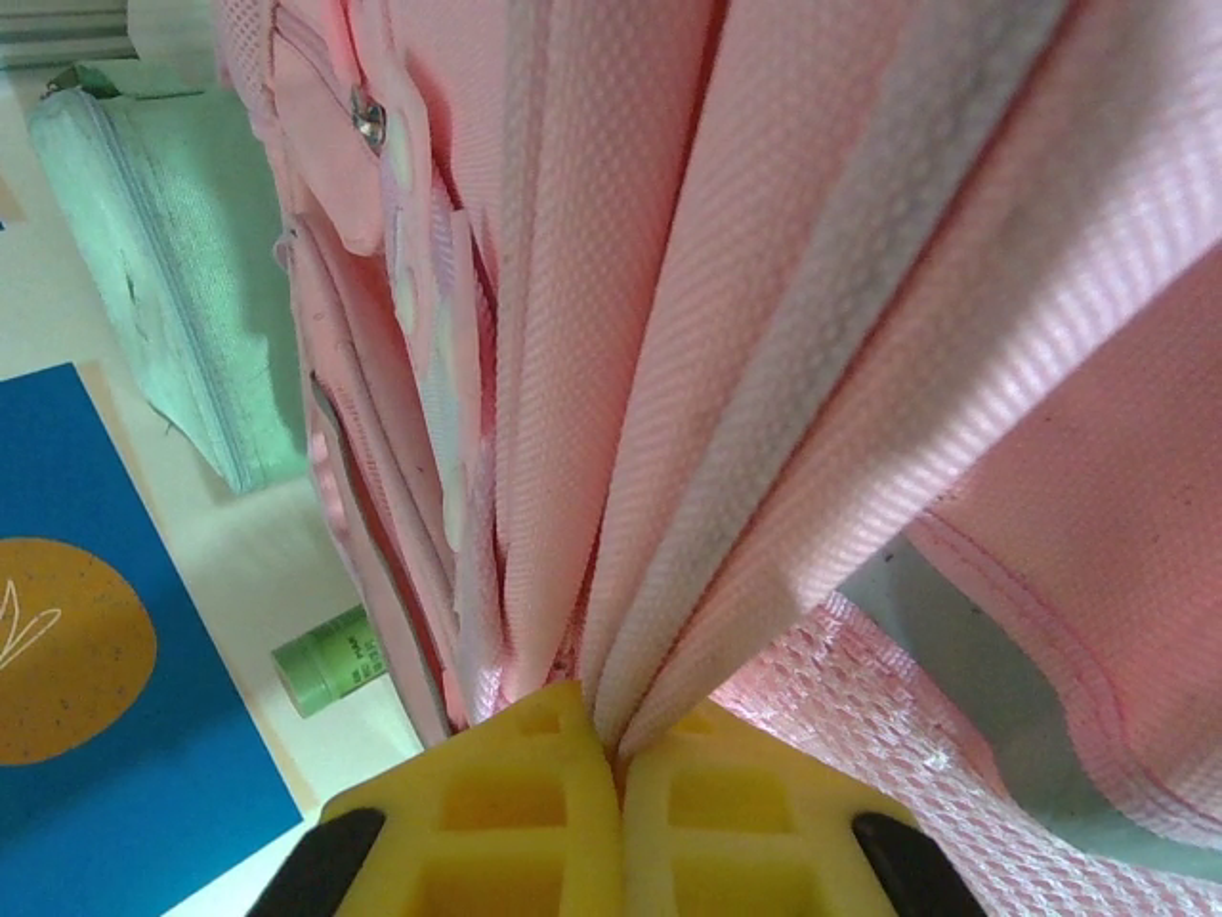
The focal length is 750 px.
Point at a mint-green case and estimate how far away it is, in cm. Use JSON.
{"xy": [155, 163], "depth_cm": 36.2}
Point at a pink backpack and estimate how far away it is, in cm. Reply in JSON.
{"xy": [760, 344], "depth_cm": 6.7}
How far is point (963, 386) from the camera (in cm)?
5.8
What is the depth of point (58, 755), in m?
0.544
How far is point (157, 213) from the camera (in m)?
0.366
